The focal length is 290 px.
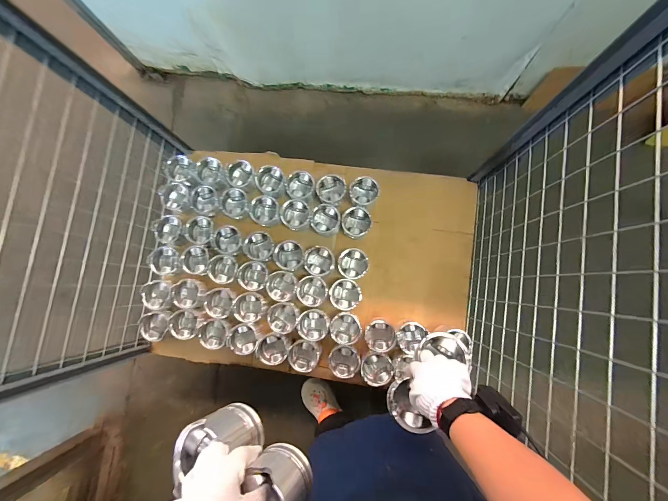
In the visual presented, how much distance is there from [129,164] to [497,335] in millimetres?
1073

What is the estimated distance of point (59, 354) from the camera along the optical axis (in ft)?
2.226

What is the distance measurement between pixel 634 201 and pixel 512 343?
14.42 inches

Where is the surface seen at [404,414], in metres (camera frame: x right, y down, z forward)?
(0.126, 0.292, 0.516)

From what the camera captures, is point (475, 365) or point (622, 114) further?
point (475, 365)

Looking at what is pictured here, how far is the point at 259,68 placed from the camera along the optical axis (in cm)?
116.2

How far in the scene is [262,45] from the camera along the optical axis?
3.700 feet

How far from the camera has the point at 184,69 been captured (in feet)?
4.011

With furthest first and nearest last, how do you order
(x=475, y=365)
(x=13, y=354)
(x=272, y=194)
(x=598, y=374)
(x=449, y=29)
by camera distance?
1. (x=449, y=29)
2. (x=272, y=194)
3. (x=475, y=365)
4. (x=13, y=354)
5. (x=598, y=374)

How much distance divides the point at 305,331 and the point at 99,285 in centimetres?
56.0

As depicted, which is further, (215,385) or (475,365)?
(215,385)

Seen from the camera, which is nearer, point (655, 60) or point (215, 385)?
point (655, 60)

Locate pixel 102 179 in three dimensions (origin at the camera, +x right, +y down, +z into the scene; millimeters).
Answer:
(-587, -179, 736)

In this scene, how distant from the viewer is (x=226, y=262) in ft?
3.012

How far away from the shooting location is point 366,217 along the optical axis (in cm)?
89.9

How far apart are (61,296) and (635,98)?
1133mm

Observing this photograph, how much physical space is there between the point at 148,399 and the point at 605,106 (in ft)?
5.209

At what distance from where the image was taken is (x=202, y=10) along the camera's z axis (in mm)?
996

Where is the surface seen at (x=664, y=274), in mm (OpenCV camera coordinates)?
(393, 28, 346)

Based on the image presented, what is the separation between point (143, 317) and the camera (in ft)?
2.950

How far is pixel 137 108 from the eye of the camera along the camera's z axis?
2.642ft

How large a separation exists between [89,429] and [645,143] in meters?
1.693

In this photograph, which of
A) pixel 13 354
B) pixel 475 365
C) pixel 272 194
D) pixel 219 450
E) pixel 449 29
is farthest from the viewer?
pixel 449 29
